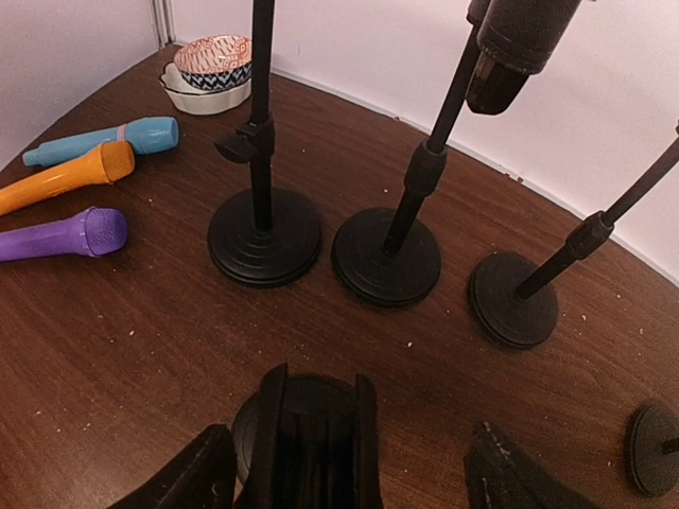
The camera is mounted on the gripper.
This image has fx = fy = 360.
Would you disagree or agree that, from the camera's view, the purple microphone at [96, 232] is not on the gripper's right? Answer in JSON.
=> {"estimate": "agree"}
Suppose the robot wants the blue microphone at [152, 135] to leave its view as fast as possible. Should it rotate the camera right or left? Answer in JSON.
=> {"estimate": "right"}
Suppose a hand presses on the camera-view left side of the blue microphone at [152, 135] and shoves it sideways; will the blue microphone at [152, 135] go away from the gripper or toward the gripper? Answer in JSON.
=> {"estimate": "toward the gripper"}
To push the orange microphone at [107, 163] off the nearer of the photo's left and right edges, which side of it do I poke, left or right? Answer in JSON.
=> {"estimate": "right"}
